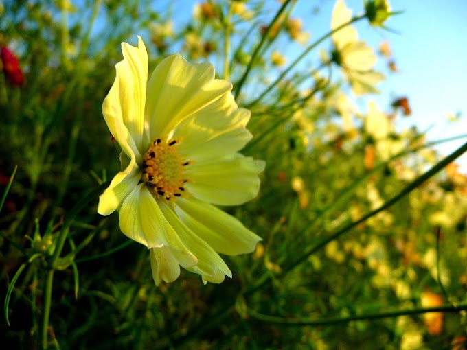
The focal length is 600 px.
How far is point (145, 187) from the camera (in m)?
0.17
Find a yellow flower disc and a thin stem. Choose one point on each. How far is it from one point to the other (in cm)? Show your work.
Yellow flower disc: pixel (164, 169), depth ≈ 16.7 cm
Thin stem: pixel (58, 252), depth ≈ 14.5 cm
Gap in the image plane ≈ 3.0 cm
Depth gap = 16.7 − 14.5 = 2.2 cm
Total distance = √(gap in the image plane² + depth gap²) = √(3.0² + 2.2²) = 3.7 cm
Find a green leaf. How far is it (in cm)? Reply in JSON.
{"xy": [14, 283], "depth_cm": 14.6}
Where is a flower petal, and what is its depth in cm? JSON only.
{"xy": [128, 98], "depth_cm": 15.1}
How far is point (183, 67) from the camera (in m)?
0.16
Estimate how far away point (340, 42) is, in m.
0.25
